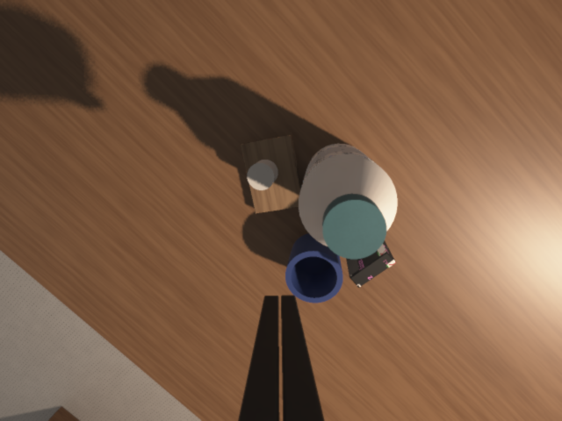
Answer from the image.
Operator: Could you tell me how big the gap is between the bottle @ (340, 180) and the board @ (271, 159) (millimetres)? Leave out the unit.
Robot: 6
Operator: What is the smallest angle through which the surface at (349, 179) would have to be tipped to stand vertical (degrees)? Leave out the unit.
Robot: 29
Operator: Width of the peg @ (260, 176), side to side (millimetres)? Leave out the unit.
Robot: 23
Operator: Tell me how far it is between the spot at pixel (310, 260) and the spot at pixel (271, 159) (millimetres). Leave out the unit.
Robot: 109
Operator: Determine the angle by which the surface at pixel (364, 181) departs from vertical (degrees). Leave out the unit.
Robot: 29
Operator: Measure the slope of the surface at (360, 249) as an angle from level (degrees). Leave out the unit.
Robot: 0
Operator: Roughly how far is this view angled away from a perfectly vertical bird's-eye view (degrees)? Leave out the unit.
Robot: 18
